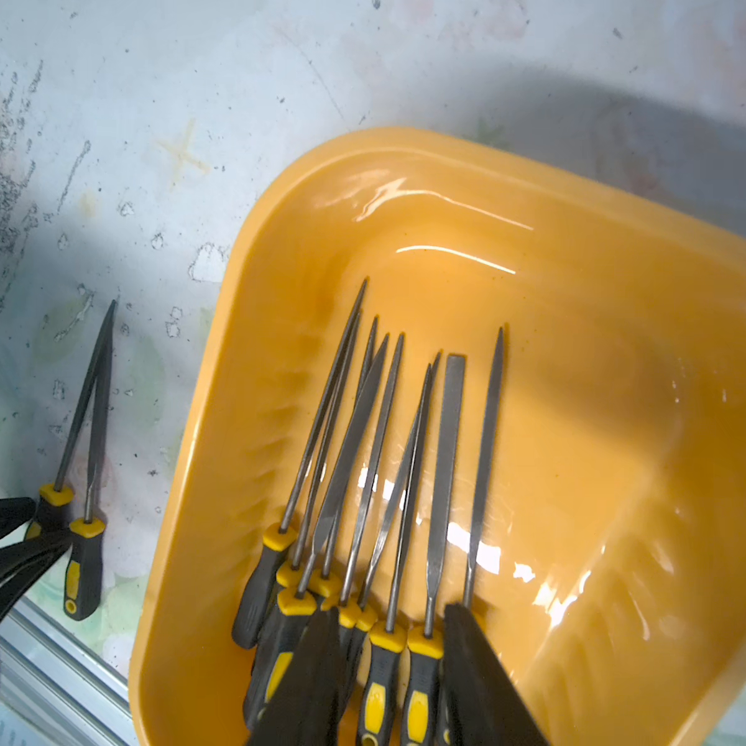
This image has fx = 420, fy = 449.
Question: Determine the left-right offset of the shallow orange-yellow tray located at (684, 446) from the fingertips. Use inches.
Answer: Approximately 4.2 inches to the right.

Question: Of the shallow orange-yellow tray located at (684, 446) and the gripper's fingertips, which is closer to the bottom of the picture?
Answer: The gripper's fingertips are nearer the bottom of the picture than the shallow orange-yellow tray located at (684, 446).

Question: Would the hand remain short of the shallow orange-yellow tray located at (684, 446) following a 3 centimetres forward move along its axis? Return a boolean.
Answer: True

